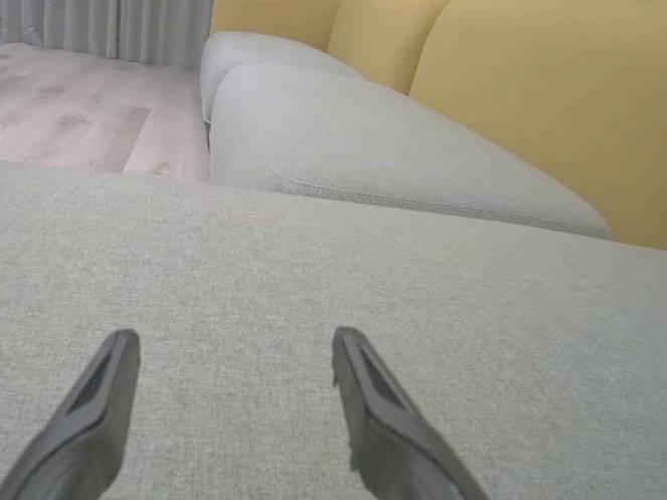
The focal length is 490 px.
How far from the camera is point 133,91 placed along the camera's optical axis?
2489 millimetres

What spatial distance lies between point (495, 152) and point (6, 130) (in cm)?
153.1

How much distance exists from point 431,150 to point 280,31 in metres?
2.181

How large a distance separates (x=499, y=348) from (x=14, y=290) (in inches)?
10.27

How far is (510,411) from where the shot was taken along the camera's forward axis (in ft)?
0.804

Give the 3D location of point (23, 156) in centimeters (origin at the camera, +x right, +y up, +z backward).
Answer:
(-92.9, 29.4, -137.3)

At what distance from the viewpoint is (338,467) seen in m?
0.189

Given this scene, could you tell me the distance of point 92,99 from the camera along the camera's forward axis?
216.4 cm

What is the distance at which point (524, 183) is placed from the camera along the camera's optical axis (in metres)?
0.823

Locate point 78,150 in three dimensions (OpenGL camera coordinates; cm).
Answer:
(-83.3, 33.7, -153.9)

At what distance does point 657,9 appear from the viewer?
926 millimetres

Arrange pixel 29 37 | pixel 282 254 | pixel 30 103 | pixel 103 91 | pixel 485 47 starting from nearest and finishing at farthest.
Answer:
1. pixel 282 254
2. pixel 485 47
3. pixel 30 103
4. pixel 103 91
5. pixel 29 37

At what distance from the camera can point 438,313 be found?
11.99 inches

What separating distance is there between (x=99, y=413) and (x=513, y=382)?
0.235 metres

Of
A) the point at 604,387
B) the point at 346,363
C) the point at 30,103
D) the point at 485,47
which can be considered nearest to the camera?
the point at 346,363

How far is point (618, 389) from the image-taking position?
0.286m

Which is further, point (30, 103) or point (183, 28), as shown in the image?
point (183, 28)

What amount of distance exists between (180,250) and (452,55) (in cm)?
139.0

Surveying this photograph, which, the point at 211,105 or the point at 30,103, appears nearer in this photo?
the point at 211,105

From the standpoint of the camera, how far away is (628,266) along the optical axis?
1.597 feet

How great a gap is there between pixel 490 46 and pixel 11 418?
4.553 feet

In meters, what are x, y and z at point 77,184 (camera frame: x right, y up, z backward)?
(-0.204, 0.055, -0.374)

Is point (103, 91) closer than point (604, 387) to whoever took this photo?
No
